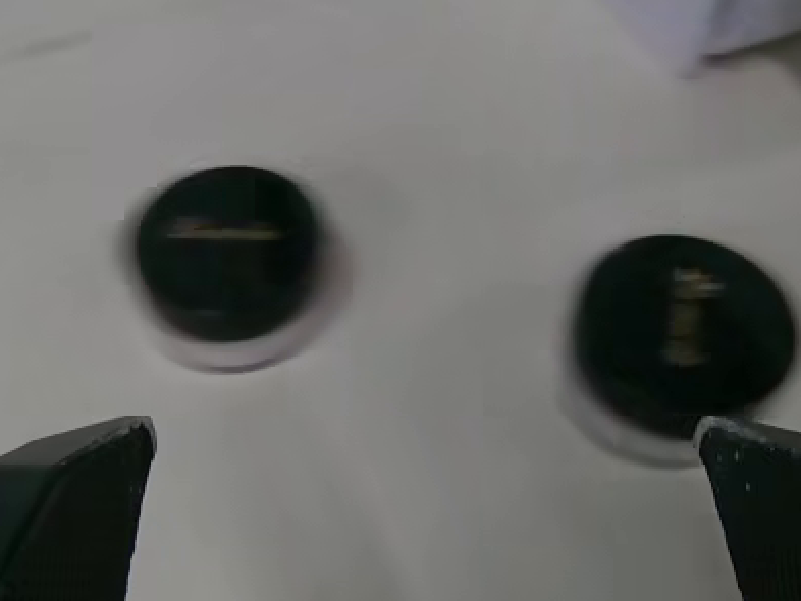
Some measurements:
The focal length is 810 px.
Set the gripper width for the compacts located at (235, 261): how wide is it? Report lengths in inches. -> 2.0
